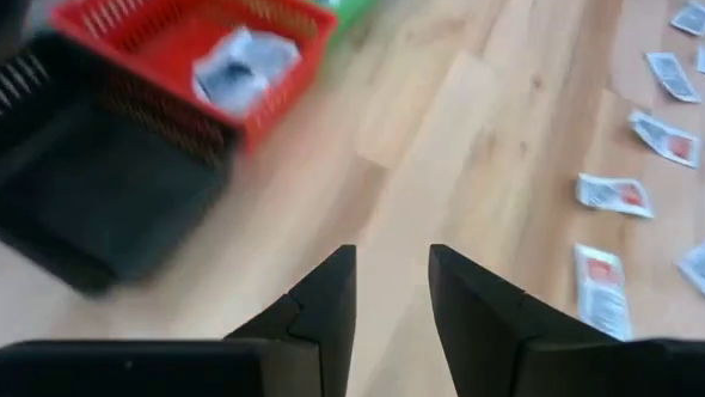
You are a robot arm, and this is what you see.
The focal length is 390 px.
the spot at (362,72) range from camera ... 12.6 inches.
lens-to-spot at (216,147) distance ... 9.4 inches.
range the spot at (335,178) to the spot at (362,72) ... 4.1 inches.
